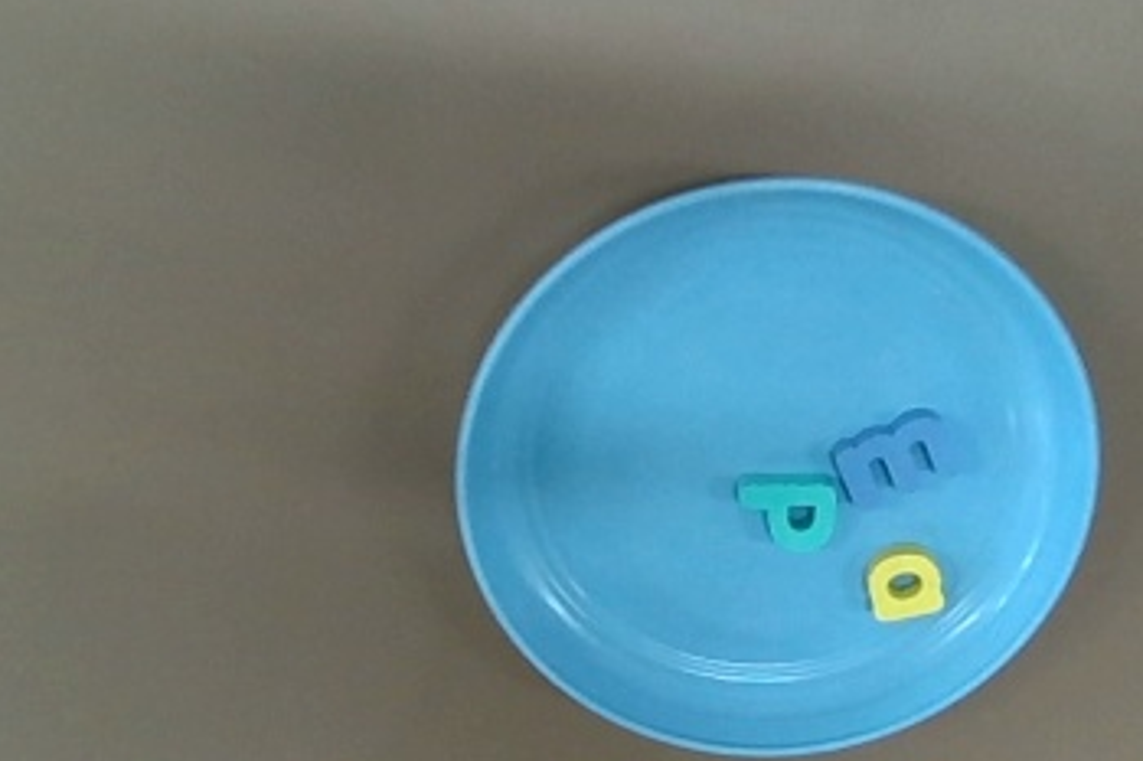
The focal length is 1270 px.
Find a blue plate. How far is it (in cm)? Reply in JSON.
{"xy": [756, 321], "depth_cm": 39.1}
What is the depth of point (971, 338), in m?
0.389
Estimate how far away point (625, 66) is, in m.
0.364
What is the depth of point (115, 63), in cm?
36.6
